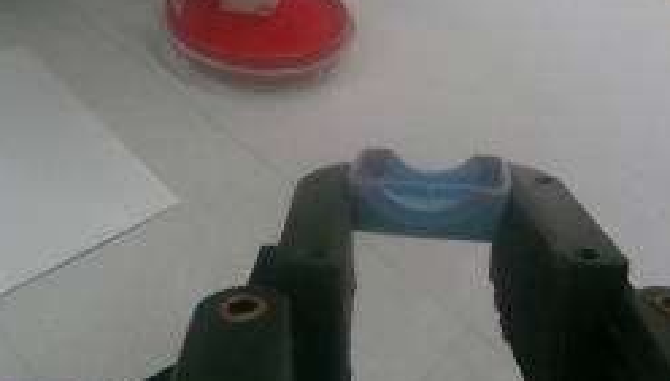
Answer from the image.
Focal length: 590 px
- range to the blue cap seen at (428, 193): 0.083 m
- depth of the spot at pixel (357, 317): 0.167 m
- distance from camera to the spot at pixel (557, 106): 0.250 m
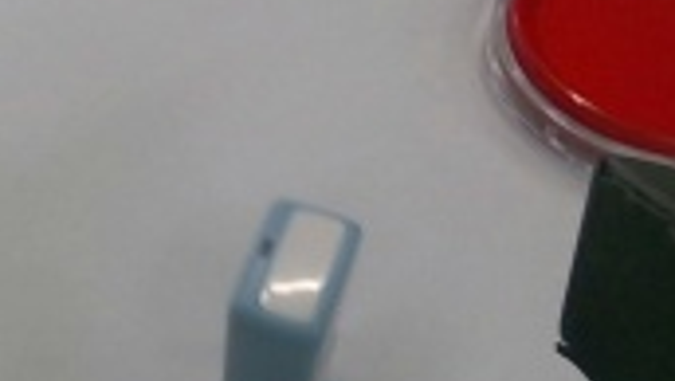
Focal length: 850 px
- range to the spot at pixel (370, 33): 0.235 m
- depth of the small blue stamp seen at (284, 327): 0.119 m
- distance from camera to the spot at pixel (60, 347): 0.171 m
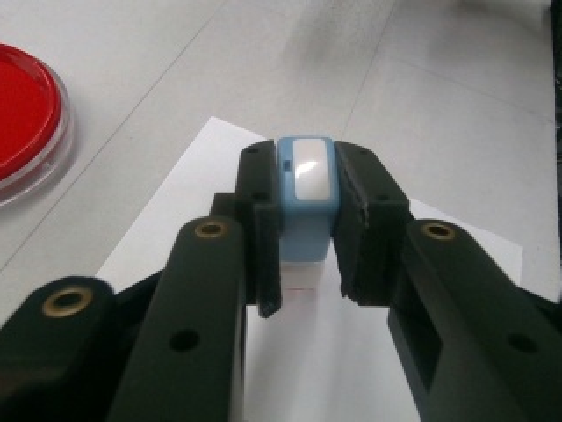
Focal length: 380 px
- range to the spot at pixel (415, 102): 0.204 m
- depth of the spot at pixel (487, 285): 0.063 m
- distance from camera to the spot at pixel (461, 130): 0.199 m
